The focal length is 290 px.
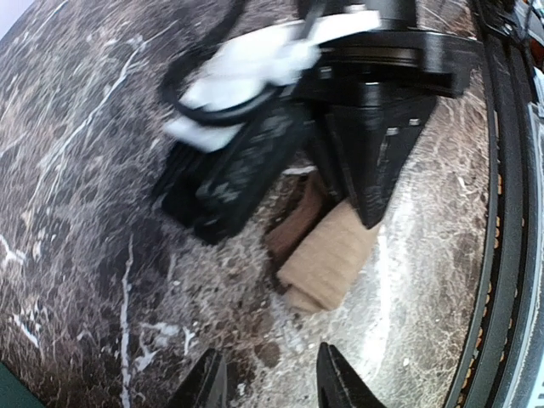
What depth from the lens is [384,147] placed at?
118mm

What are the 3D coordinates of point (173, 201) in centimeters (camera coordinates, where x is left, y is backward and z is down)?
(2.5, -7.7, -0.1)

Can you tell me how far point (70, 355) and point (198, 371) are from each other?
0.17 meters

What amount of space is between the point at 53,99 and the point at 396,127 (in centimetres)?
31.3

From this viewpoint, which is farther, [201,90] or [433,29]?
[433,29]

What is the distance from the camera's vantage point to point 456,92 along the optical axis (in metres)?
0.08

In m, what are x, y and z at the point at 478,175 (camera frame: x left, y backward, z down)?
(-0.164, -0.183, -0.023)

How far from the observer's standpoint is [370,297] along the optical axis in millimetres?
167

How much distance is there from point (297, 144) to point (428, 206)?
0.453ft

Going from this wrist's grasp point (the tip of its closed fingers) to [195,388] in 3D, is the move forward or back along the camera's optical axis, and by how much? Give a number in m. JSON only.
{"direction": "back", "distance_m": 0.028}

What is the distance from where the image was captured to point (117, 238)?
188mm

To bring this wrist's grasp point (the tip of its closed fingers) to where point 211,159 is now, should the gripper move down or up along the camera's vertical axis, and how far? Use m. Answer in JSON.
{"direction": "up", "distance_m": 0.064}

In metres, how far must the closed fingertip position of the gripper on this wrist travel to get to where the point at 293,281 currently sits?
0.06

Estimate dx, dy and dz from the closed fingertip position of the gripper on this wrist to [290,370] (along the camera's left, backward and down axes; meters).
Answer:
(-0.013, -0.067, 0.048)

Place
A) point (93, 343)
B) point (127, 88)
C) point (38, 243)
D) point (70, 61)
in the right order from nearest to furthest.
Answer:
point (93, 343) → point (38, 243) → point (127, 88) → point (70, 61)

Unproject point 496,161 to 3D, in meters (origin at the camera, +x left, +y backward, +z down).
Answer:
(-0.190, -0.185, -0.036)

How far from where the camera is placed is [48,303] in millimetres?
177

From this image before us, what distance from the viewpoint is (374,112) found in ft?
0.31

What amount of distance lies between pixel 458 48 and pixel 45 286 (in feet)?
0.94

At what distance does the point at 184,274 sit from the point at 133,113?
14.0 cm

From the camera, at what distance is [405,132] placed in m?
0.12

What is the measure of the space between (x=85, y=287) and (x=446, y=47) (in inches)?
9.55

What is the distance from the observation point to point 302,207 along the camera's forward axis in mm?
177

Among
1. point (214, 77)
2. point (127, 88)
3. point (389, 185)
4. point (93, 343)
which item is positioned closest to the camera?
point (214, 77)

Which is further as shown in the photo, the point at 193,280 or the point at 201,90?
the point at 193,280

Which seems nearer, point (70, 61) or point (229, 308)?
point (229, 308)

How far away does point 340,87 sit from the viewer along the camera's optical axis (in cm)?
9.6
